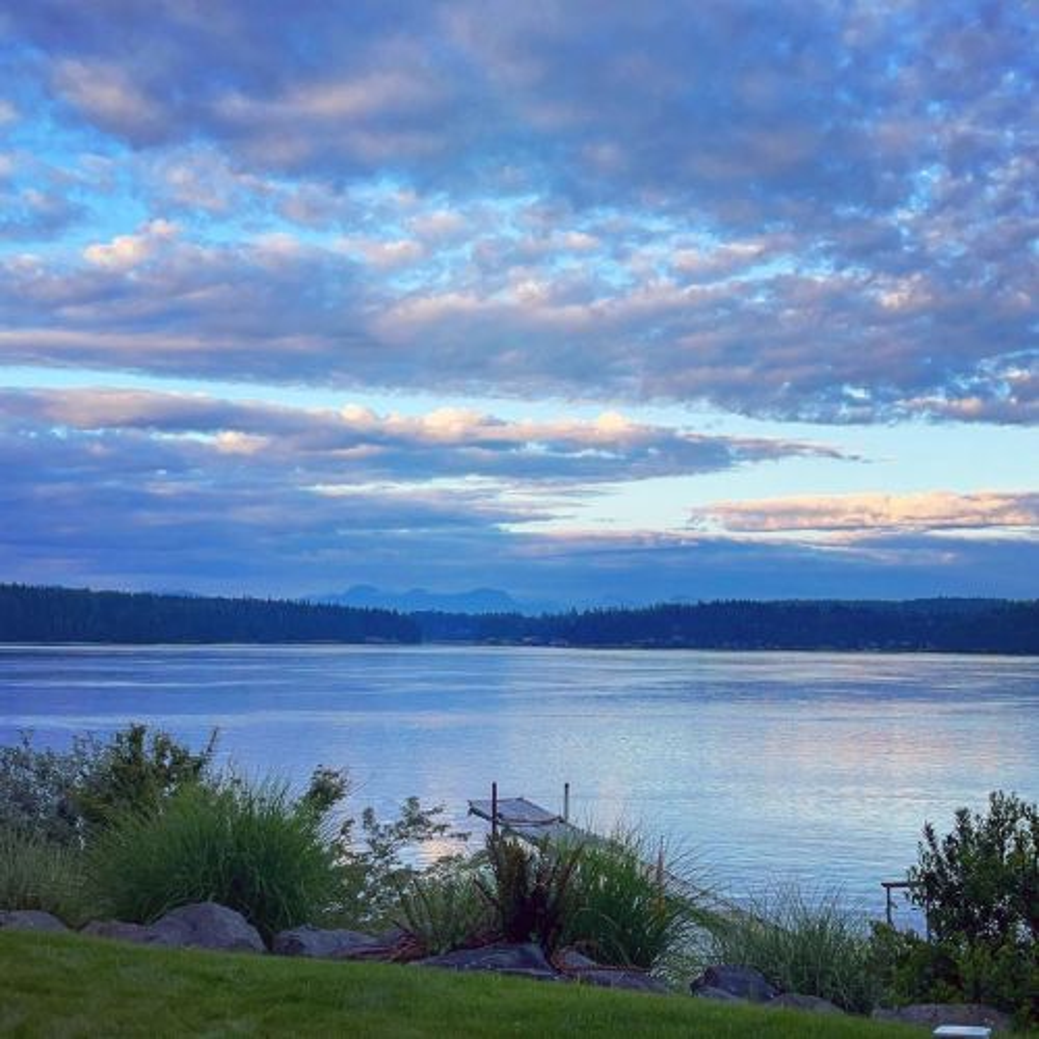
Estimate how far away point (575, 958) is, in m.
9.984
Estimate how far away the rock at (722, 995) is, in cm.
944.1
